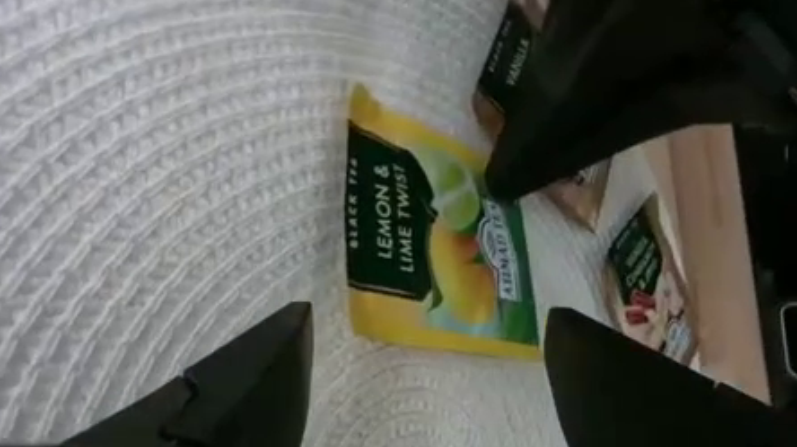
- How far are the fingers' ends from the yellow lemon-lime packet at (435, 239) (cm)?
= 6.0
